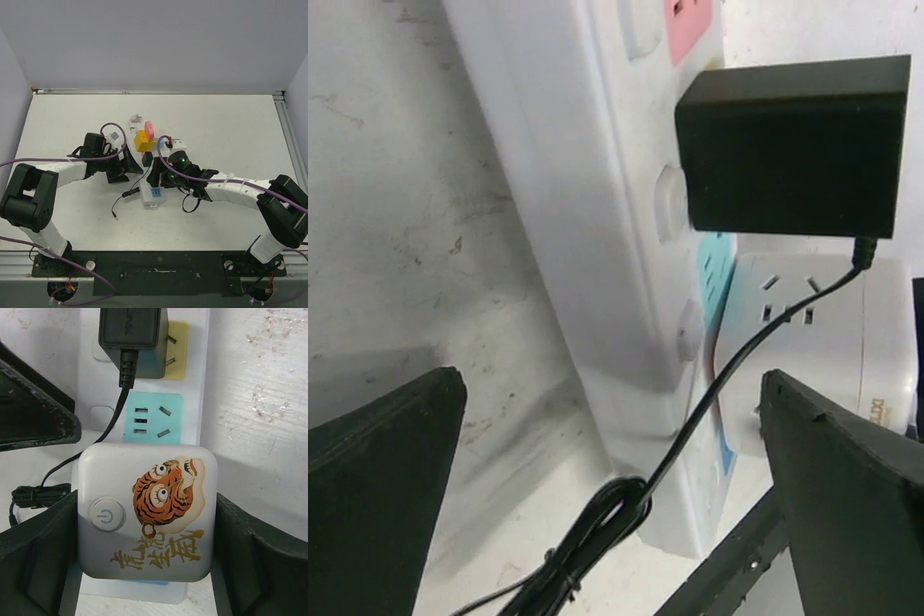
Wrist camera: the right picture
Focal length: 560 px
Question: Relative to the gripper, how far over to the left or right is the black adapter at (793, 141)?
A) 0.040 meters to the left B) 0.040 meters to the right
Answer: B)

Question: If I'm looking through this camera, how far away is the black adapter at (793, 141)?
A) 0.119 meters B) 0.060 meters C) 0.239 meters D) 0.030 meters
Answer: A)

